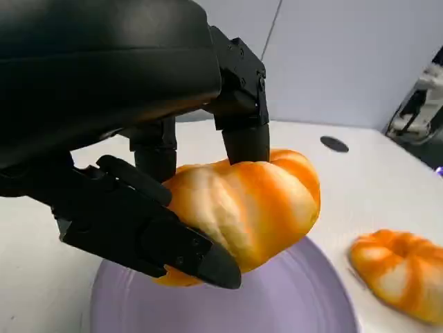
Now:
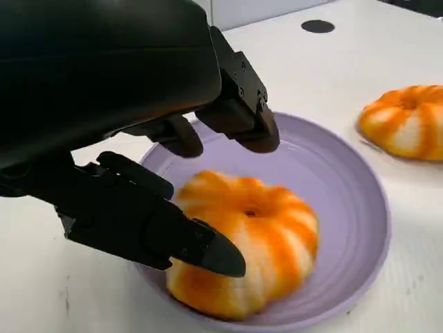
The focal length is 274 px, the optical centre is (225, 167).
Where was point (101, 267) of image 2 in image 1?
[53, 317]
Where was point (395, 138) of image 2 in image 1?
[381, 280]
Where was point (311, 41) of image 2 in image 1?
[326, 156]
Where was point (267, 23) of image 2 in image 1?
[291, 126]
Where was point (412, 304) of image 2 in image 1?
out of view
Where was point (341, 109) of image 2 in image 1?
[337, 231]
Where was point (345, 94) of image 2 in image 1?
[344, 216]
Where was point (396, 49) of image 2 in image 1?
[398, 189]
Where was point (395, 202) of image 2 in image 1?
out of view
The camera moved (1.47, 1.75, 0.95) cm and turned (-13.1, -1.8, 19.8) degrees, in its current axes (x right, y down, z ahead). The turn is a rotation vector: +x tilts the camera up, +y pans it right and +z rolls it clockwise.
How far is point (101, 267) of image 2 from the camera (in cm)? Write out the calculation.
Same point in image 1: (53, 317)
Lens distortion: small
With the camera's turn undone = (53, 317) rotated by (13.1, 1.8, -19.8) degrees = (125, 283)
Shift in x = 125 - 101 = 24 px
Pixels from centre = 125 - 225 = -100 px
Depth = (focal length * move right - pixels from centre * move ahead) / shift = (274 * 1.47 - (-100) * 0.95) / 24 = (402.78 - (-95)) / 24 = 497.78 / 24 = 20.7 cm
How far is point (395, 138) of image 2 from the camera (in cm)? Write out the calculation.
Same point in image 1: (381, 280)
Lens distortion: small
With the camera's turn undone = (381, 280) rotated by (13.1, 1.8, -19.8) degrees = (404, 157)
Shift in y = 157 - 138 = 19 px
Pixels from centre = 157 - 167 = -10 px
Depth = (focal length * move down - pixels from centre * move ahead) / shift = (274 * 1.75 - (-10) * 0.95) / 19 = (479.5 - (-9.5)) / 19 = 489 / 19 = 25.7 cm
